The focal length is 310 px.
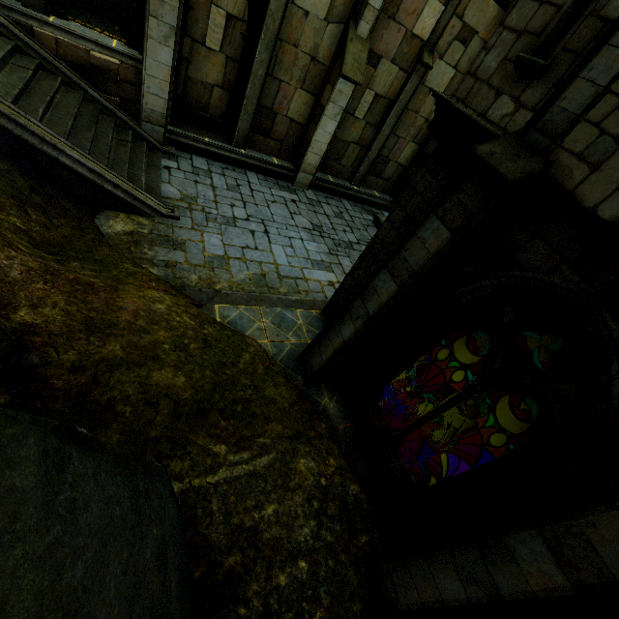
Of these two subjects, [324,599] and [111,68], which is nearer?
[324,599]

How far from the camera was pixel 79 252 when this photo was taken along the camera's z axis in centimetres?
634

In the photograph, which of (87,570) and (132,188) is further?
(132,188)

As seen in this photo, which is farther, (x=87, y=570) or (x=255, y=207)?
(x=255, y=207)

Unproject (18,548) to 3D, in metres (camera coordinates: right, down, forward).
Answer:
(-1.25, 1.03, 1.33)

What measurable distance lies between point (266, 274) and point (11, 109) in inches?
249

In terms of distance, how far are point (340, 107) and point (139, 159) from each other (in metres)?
7.49

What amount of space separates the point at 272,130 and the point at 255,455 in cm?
1248

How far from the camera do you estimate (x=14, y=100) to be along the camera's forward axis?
6.76 metres

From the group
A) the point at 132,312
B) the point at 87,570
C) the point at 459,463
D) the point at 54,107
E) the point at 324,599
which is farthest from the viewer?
the point at 54,107

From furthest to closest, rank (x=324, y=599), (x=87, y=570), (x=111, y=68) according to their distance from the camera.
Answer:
(x=111, y=68)
(x=324, y=599)
(x=87, y=570)

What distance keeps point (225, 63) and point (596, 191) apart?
11.9m

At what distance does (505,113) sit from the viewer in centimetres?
425

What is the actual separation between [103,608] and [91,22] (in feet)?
46.1

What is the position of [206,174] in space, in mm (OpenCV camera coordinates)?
(-3749, -4911, 11266)

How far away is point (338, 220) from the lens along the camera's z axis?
533 inches

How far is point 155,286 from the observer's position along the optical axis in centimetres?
659

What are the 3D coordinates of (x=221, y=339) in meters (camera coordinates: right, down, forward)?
(-1.78, 0.61, 6.22)

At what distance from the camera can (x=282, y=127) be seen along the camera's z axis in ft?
41.9

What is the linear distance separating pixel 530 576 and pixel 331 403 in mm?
4088

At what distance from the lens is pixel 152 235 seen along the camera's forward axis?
8.07 meters

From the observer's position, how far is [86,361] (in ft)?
14.7

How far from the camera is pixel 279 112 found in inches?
484
